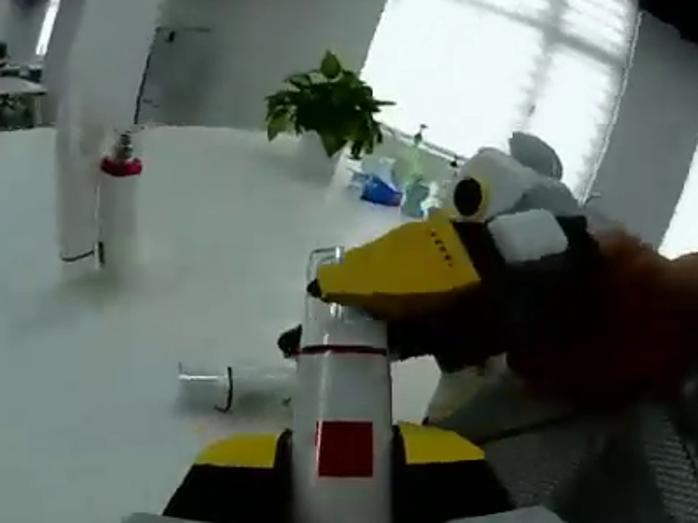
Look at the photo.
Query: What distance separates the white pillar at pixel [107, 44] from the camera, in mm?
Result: approximately 1870 mm
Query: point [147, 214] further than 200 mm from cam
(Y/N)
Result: Y
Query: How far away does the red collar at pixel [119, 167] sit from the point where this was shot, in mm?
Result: approximately 298 mm
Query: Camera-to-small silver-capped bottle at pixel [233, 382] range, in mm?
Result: approximately 254 mm
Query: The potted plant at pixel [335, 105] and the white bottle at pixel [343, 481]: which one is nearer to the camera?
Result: the white bottle
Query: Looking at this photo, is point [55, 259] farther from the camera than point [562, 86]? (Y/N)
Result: N
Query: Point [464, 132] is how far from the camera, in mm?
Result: approximately 2273 mm
